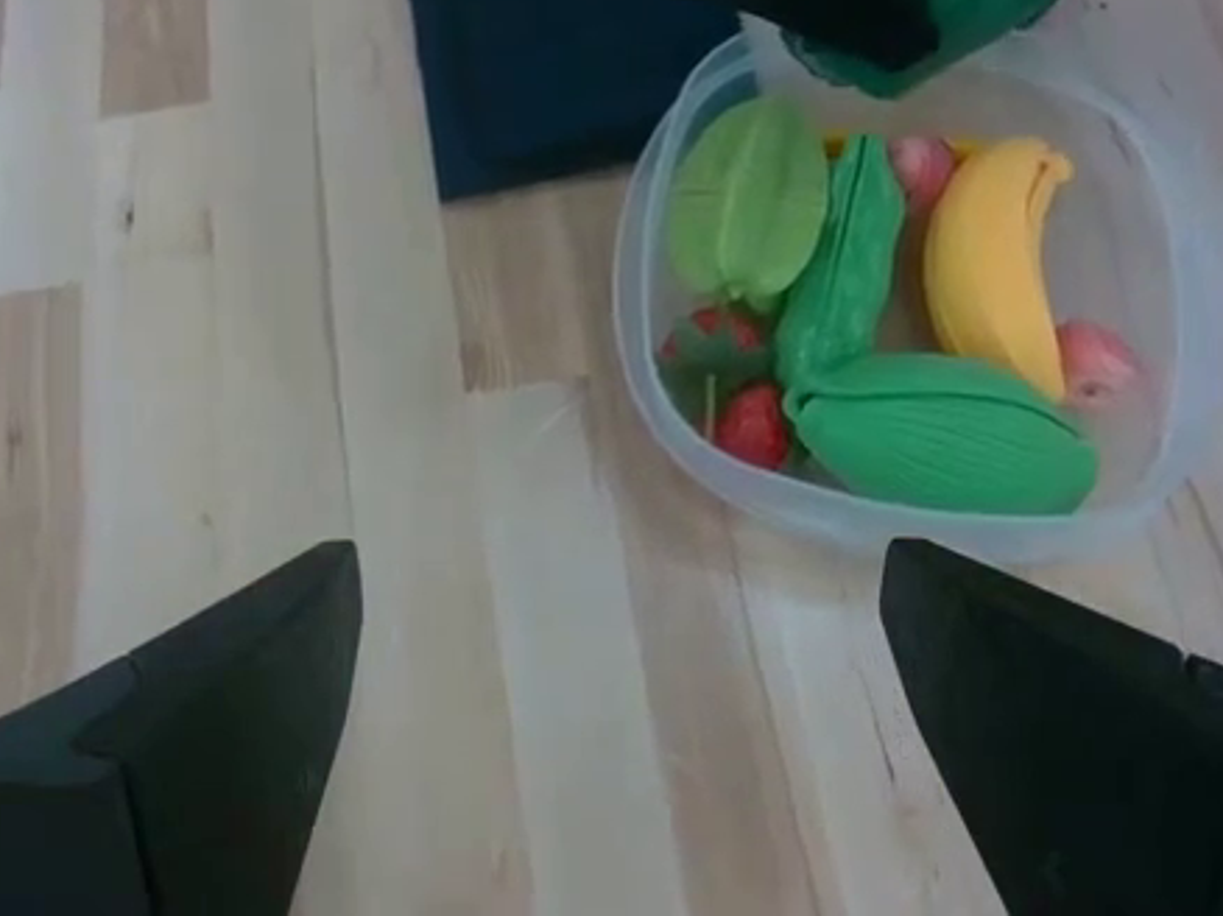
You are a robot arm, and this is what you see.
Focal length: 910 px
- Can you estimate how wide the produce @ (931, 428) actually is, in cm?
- It measures about 4.1 cm.
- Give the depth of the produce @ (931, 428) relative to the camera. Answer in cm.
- Depth: 24.7 cm.
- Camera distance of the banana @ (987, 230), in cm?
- The banana @ (987, 230) sits about 28.6 cm away.
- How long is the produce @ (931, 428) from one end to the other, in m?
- Around 0.090 m, longest side.
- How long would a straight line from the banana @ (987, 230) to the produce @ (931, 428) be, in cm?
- It comes to 8.1 cm.
